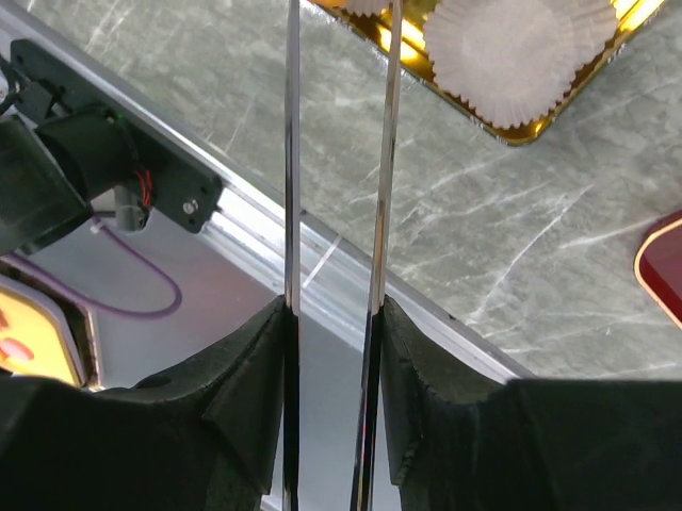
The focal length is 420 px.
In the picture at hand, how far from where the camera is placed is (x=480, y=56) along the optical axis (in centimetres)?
23.3

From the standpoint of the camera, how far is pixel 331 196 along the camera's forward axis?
1.073ft

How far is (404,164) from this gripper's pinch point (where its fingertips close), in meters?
0.170

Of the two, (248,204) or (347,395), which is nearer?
(248,204)

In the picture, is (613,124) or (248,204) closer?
(613,124)

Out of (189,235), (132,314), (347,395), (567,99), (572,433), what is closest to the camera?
(572,433)

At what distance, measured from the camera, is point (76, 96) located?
1.122ft

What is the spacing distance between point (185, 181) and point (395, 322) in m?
0.293

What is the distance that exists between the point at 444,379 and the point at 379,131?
234mm

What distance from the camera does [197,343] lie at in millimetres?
492

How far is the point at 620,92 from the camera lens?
0.229m

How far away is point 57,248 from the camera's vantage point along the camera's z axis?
0.475 metres

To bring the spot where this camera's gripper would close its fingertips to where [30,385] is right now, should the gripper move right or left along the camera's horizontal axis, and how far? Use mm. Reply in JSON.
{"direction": "left", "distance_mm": 21}

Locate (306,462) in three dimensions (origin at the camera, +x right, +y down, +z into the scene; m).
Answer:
(-0.058, 0.286, 0.569)

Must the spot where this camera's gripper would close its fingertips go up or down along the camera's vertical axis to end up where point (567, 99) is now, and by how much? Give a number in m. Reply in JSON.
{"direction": "up", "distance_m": 0.095}

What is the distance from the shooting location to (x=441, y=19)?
0.214m

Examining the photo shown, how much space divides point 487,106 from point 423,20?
56mm

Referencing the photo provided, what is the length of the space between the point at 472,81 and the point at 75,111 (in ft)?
1.019

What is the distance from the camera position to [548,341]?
336 mm

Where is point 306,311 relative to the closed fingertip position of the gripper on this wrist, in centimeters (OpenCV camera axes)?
(-3.6, 3.7, 25.4)

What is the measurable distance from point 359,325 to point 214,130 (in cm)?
21.0

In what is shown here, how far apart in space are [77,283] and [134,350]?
113 mm

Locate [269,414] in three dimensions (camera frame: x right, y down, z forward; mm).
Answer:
(-21, 42, 108)

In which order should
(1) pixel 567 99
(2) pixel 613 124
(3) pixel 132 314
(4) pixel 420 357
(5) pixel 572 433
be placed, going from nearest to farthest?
(5) pixel 572 433, (4) pixel 420 357, (1) pixel 567 99, (2) pixel 613 124, (3) pixel 132 314

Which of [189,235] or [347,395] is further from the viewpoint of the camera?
[347,395]

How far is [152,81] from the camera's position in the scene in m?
0.321

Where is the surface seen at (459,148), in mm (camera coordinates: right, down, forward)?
(73, -69, 274)
